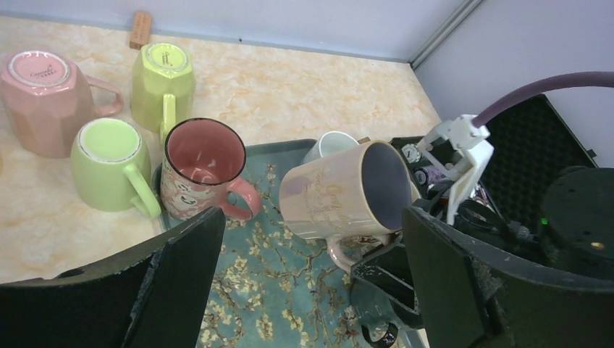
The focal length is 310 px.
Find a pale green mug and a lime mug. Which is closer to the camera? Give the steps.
Pale green mug: at (109, 155), depth ~ 31.6 cm
Lime mug: at (163, 72), depth ~ 38.1 cm
Compare the depths: 31.6 < 38.1
Closer: pale green mug
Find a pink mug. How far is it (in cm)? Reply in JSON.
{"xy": [48, 99], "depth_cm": 31.6}
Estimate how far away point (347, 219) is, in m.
0.28
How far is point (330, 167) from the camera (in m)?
0.29
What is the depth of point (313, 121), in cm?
61.7
